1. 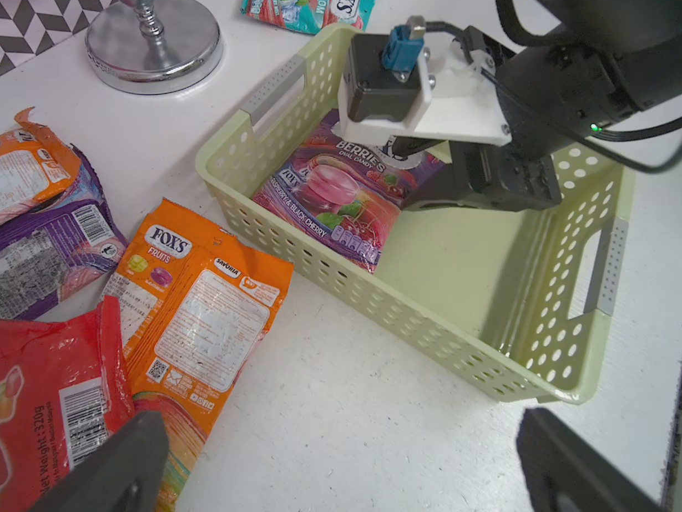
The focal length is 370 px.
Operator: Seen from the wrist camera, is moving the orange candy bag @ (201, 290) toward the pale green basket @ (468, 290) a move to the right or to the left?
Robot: Right
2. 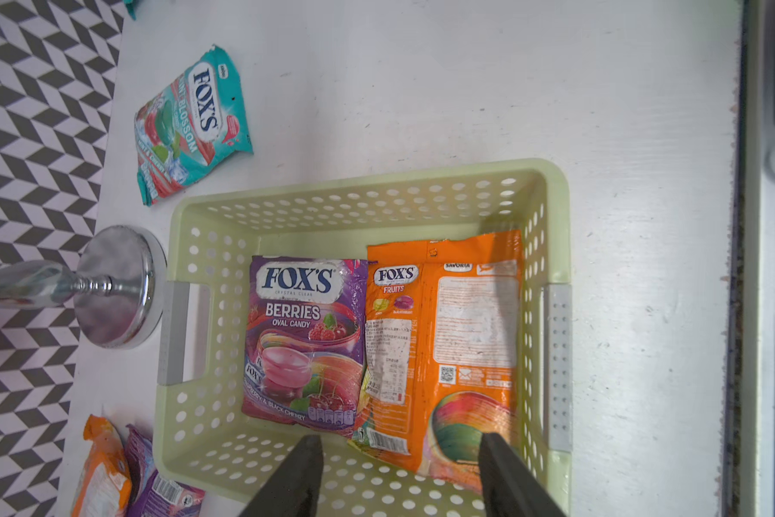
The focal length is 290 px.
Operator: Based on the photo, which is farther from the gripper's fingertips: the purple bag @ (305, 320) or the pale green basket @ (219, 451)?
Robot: The pale green basket
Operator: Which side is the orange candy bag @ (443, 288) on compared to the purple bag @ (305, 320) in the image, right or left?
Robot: Right
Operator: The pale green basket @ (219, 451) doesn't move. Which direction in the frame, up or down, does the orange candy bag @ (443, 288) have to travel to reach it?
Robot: Down
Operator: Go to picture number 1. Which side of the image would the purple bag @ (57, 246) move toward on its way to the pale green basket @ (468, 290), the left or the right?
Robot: Right
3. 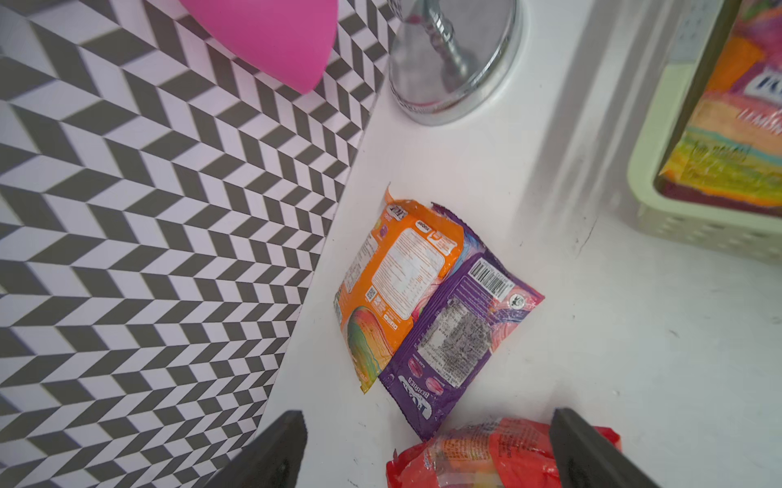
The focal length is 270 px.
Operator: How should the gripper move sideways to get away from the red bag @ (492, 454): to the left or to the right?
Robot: Left
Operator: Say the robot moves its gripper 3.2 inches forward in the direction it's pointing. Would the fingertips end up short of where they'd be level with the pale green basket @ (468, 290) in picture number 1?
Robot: Yes
